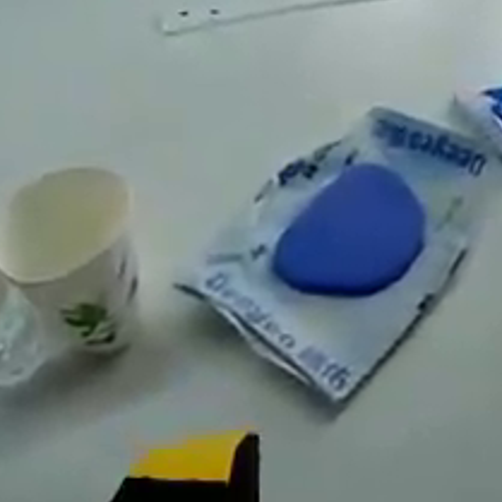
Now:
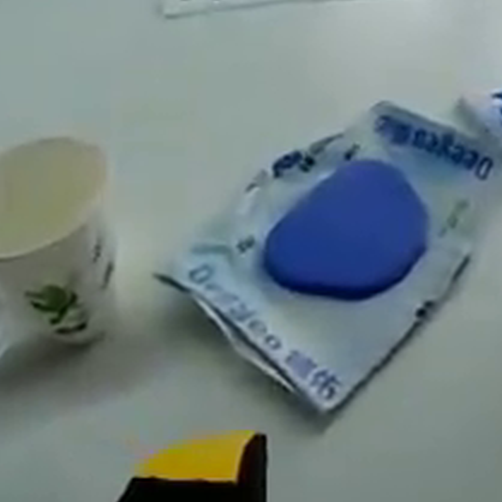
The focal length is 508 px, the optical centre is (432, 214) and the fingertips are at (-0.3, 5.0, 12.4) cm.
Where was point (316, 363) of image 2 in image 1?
[327, 357]
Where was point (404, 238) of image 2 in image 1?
[404, 237]
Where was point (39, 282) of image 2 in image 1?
[72, 300]
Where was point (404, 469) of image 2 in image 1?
[410, 451]
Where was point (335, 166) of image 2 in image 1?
[337, 172]
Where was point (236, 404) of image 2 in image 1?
[255, 399]
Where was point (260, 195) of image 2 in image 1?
[268, 204]
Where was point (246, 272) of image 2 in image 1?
[259, 277]
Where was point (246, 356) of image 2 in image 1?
[263, 354]
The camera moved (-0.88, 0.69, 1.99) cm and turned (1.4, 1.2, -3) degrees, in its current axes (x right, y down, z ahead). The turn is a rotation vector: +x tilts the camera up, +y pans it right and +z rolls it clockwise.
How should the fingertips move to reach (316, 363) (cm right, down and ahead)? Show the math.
Match in image 1: (327, 357)
Lens distortion: small
Without the rotation = (327, 357) rotated by (-1.4, -1.2, 3) degrees = (307, 365)
Shift in x = 307 − 316 = -9 px, too small to triangulate
Depth ≈ 22.2 cm
Right of the camera ≈ -5.3 cm
Down from the camera ≈ 6.8 cm
Offset = (right, down, depth) − fingertips = (-5.3, 6.8, 22.2) − (-0.3, 5.0, 12.4) = (-5.0, 1.8, 9.8) cm
Between the fingers? no
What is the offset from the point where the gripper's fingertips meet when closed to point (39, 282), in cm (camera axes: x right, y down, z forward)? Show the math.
Match in image 1: (72, 300)
Lens distortion: noticeable, but triangulation still works here
Without the rotation = (72, 300) rotated by (-1.4, -1.2, 3) degrees = (50, 295)
Shift in y = 295 − 282 = 13 px
Pixels from centre = 295 − 214 = 81 px
Depth = (focal length × move down − pixels from centre × move ahead) / shift = (508 × 0.69 − 81 × 1.99) / 13 = (350.52 − 161.19) / 13 = 189.33 / 13 = 14.6 cm
Right of the camera ≈ -14.6 cm
Down from the camera ≈ 2.5 cm
Offset = (right, down, depth) − fingertips = (-14.6, 2.5, 14.6) − (-0.3, 5.0, 12.4) = (-14.3, -2.5, 2.2) cm
Between the fingers? no
